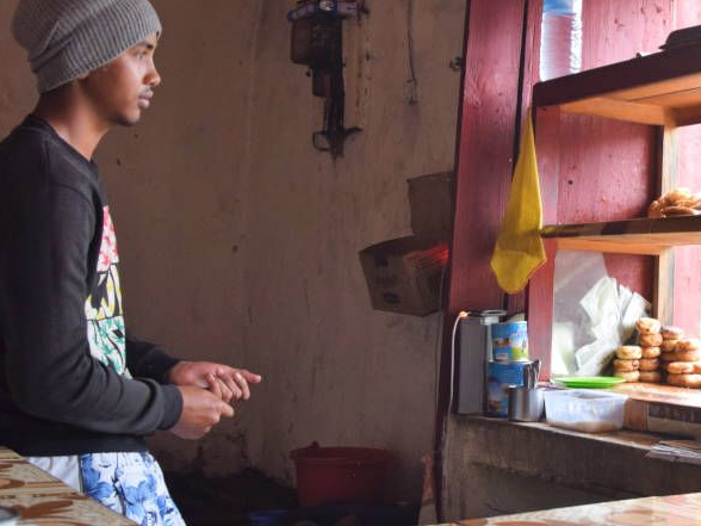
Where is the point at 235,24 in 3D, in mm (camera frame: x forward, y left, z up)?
(5046, 548, 1136)

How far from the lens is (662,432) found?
2.82 meters

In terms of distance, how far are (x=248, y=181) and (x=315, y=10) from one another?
1.11 metres

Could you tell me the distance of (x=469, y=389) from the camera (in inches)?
127

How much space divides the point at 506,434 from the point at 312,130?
1959 millimetres

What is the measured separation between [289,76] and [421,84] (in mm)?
1027

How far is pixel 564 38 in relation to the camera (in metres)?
3.40

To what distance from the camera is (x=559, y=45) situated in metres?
3.41

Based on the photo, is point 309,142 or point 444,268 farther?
point 309,142

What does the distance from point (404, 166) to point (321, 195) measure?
2.06 feet

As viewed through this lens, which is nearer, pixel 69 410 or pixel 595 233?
pixel 69 410

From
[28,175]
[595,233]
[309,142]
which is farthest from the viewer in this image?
[309,142]

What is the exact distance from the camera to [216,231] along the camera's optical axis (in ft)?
16.6

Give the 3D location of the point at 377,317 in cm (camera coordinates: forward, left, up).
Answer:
(415, -10, -21)

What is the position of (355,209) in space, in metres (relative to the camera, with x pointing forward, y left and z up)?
(4.33, -0.02, 0.22)

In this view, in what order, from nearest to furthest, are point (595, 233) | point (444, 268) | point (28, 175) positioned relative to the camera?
point (28, 175) → point (595, 233) → point (444, 268)

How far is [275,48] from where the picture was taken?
195 inches

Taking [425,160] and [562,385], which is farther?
[425,160]

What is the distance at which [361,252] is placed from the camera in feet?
13.2

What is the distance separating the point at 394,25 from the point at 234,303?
165cm

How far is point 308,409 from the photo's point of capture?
15.1ft

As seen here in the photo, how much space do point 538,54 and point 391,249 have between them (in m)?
0.92

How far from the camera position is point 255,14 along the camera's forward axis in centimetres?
510
